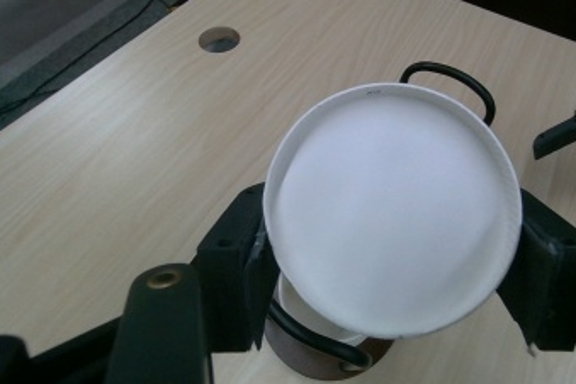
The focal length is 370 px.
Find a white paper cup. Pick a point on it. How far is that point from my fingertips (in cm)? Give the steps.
Where the fingertips would meet: at (378, 204), depth ≈ 11.2 cm
White paper cup: at (393, 213), depth ≈ 8.0 cm
Forward = object depth - fingertip depth = 8.0 - 11.2 = -3.2 cm
Right of the fingertips ≈ 0.0 cm
Down from the fingertips ≈ 0.0 cm
Straight-line distance = √(forward² + right² + down²) = √((-3.2)² + 0.0² + 0.0²) = 3.2 cm
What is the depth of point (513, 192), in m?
0.079
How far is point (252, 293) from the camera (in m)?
0.074
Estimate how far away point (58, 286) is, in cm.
28.0
